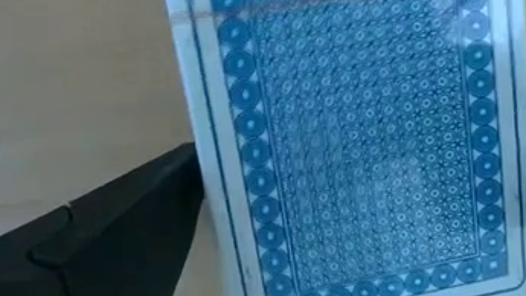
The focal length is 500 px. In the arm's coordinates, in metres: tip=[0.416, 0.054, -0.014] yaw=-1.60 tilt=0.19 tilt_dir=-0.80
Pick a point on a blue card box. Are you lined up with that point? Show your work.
Blue card box: at (356, 95)
Where the gripper would land: (366, 162)
Offset right in the picture ≈ -0.007 m
Offset up in the picture ≈ 0.020 m
Picture right, in the arm's axes = (cos(yaw), sin(yaw)) = (cos(-1.60), sin(-1.60)) = (-0.029, -1.000)
Picture up, in the arm's axes = (-sin(yaw), cos(yaw)) = (1.000, -0.029)
Move = offset right · picture right + offset up · picture up = -0.007 · (-0.029, -1.000) + 0.020 · (1.000, -0.029) = (0.020, 0.006) m
New position = tip + move = (0.416, 0.054) + (0.020, 0.006) = (0.436, 0.060) m
Distance to move = √(0.020² + 0.006²) = 0.021 m
Lined up (within 0.02 m)? 0.021 ≥ 0.02, so no
